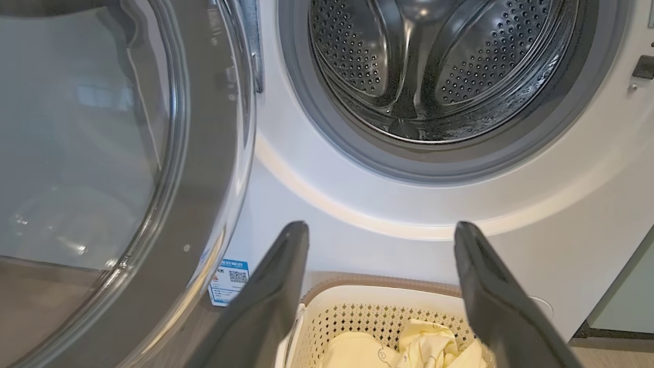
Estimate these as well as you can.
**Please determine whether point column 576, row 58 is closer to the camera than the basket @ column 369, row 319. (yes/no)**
Yes.

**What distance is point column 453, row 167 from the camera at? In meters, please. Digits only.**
0.430

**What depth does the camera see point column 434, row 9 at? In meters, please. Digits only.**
0.356

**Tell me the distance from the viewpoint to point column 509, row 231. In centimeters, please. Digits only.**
44.6

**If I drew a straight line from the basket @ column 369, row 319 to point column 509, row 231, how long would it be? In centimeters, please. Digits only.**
24.1

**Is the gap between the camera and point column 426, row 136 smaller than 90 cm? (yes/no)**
Yes.

